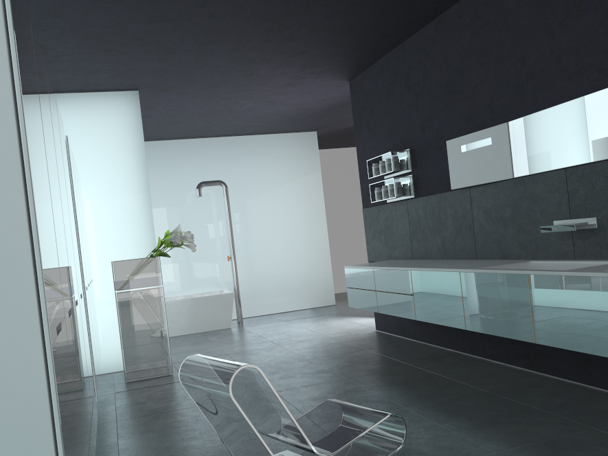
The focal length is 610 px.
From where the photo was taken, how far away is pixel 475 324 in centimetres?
540

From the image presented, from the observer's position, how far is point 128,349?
7.35 m

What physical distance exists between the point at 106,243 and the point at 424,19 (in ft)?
16.0

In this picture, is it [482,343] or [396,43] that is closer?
[482,343]

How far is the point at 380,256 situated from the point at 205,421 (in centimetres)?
420

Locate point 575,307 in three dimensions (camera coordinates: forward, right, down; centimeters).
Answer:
(424, 187, 55)

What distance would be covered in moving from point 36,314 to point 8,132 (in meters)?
0.57

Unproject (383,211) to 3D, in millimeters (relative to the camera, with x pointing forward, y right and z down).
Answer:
(8566, 1111, -232)

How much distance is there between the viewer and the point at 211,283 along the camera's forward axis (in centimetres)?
1234

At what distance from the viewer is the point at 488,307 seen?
5.19 meters

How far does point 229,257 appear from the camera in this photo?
1171cm

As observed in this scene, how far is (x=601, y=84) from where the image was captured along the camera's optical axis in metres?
4.81

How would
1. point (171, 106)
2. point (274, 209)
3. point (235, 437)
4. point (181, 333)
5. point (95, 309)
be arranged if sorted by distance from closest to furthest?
point (235, 437) → point (95, 309) → point (171, 106) → point (181, 333) → point (274, 209)

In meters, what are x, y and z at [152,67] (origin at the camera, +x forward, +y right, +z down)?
(7.44, -1.85, -1.95)

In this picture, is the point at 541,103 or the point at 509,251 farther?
the point at 509,251

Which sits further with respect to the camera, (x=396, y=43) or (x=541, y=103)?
(x=396, y=43)

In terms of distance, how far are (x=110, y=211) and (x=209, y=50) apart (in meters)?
2.60

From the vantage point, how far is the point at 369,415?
393 cm

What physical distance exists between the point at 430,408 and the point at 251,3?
4.03 m

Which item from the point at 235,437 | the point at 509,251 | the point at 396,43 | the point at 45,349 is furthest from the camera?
the point at 396,43

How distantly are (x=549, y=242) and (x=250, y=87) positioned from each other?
5.06 metres

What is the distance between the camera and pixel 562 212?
5301 millimetres

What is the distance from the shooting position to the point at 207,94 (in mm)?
9045
